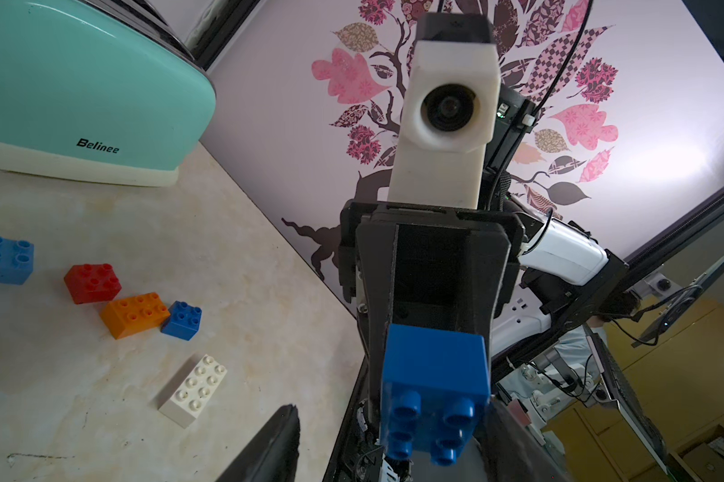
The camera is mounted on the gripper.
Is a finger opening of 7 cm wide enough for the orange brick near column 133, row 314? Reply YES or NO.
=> YES.
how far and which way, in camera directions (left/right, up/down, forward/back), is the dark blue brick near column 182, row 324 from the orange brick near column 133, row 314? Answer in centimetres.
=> right 2.3, then down 1.8, then forward 3.8
